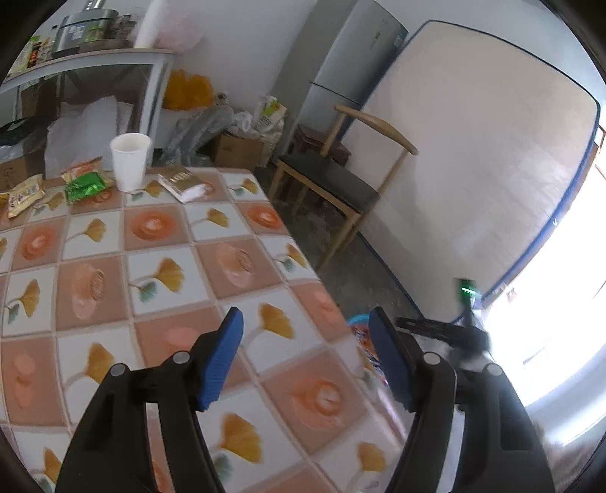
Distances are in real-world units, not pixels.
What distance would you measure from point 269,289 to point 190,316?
4.21 inches

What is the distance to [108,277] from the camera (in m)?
0.195

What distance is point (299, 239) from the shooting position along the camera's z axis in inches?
48.24

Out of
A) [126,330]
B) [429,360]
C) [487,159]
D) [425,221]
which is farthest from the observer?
[425,221]

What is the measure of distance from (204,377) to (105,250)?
0.871ft

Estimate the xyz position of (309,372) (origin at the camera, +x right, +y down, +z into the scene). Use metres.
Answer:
(0.006, 0.125, 0.226)

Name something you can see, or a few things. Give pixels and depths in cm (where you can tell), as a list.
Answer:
- green foil snack wrapper [86, 185]
- gold-and-white flat carton [185, 184]: 33.4 cm
- white paper cup [130, 160]: 26.0 cm
- dark seat [333, 181]: 88.4 cm

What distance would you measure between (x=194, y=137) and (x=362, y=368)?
3.934ft

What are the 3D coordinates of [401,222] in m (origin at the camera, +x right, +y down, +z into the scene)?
(0.577, -0.190, 1.280)

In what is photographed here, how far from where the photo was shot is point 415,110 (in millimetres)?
1111

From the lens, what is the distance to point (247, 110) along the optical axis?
5.631 ft

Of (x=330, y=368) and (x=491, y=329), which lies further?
(x=491, y=329)

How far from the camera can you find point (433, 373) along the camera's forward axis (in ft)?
0.209

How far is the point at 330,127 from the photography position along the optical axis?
1.605 metres

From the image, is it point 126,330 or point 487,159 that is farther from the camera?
point 487,159

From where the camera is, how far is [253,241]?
344 millimetres

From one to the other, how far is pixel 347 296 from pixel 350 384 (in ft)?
2.811

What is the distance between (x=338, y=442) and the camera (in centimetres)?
17.2
